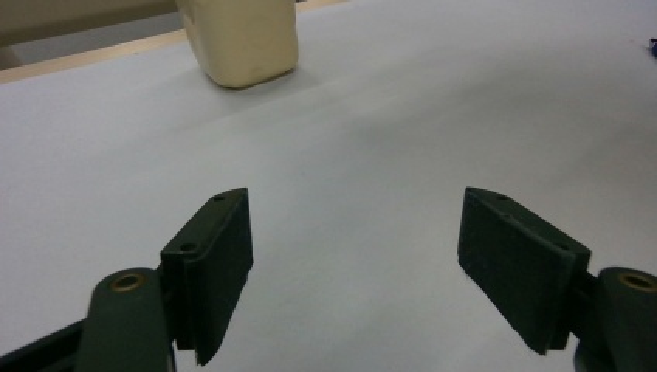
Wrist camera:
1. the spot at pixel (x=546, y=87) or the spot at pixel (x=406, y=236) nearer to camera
The spot at pixel (x=406, y=236)
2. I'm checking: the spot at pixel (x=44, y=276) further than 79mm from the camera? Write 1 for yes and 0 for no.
1
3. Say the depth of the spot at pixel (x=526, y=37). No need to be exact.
368mm
